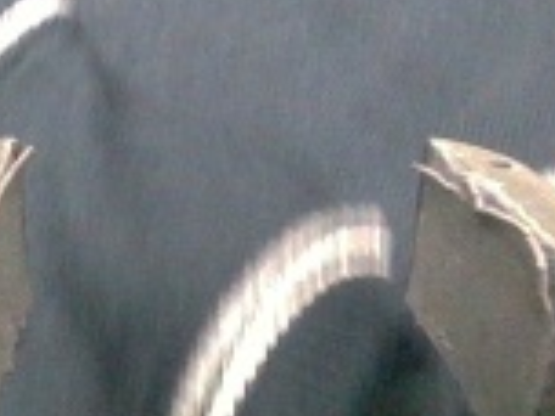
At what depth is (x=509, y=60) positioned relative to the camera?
0.672ft

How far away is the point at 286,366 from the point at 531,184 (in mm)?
62

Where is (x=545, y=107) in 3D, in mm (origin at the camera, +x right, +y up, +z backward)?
(61, 24, -195)

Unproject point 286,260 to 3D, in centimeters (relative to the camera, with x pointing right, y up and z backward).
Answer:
(0.1, -1.0, -15.9)

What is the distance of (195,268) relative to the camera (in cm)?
15.6

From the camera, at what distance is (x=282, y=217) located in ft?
0.54

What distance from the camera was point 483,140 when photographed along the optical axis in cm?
18.6

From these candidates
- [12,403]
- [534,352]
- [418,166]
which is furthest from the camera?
[418,166]

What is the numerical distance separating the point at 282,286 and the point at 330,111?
0.05 m

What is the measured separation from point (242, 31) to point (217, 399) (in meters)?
0.10

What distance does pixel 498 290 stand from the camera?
0.09m

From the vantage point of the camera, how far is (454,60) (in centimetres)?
20.3

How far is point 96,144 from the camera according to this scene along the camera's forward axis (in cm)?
17.3

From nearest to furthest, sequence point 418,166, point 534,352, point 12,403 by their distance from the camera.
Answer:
1. point 534,352
2. point 12,403
3. point 418,166

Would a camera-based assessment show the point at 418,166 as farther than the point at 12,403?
Yes

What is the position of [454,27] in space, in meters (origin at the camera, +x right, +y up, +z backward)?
(0.044, 0.047, -0.211)

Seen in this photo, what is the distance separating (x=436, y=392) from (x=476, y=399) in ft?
0.16

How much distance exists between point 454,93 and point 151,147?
74mm

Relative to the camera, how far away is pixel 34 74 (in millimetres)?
185

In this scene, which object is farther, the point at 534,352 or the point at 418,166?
the point at 418,166

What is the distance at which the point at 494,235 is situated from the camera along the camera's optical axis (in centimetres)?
9.5

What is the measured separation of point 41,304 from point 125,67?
0.07 m
